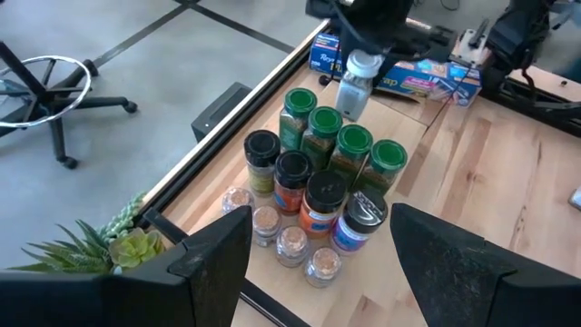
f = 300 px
How far forward is the silver-lidded spice jar near [291, 240], measured from the fingertips along where the gripper points in millimetres? Leave out the unit.
195
Looking at the image, how far left or right of the fingertips is the silver-lidded spice jar near [291, 240] in millimetres?
left 11
how much up/down does the arm need to go, in the tool frame, to face the silver-lidded spice jar near [291, 240] straight on
Measure in millimetres.
down 142
